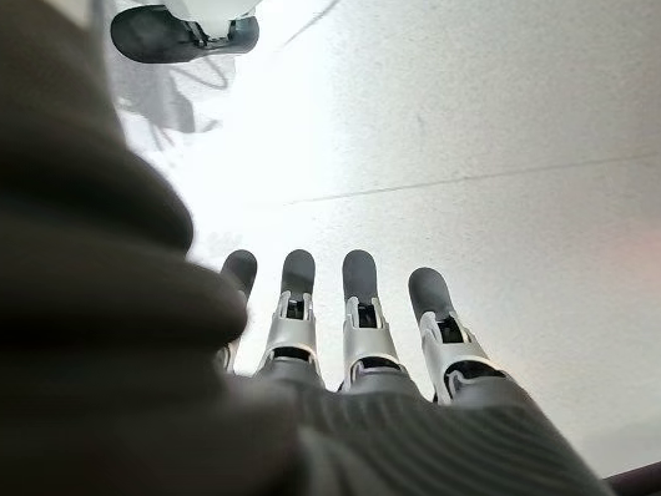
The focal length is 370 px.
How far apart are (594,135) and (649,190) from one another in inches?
5.91

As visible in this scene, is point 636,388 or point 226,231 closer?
point 226,231

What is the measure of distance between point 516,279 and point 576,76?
1.061 feet

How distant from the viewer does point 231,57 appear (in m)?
0.498

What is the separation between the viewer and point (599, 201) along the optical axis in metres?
0.658

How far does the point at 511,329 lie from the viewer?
70.0 cm

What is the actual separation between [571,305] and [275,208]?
55.9cm

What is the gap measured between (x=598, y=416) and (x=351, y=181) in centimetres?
70.9

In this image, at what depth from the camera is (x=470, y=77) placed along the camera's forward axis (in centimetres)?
57.1

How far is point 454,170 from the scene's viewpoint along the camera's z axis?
0.600m

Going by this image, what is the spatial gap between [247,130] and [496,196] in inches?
15.90

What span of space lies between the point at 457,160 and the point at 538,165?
133 millimetres

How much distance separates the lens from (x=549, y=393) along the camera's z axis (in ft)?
2.481

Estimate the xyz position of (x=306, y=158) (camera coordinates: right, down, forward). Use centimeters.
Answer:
(-3.7, -13.4, 56.0)

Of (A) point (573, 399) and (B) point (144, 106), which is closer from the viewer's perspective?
(B) point (144, 106)

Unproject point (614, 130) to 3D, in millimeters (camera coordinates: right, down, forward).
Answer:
(440, -183, 627)

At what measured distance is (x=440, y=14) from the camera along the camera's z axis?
1.774 feet

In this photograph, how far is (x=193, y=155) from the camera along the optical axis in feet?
1.721

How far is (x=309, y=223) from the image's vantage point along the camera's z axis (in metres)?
0.585

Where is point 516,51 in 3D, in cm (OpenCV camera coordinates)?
(26.8, -28.5, 57.3)

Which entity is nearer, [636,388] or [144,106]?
[144,106]
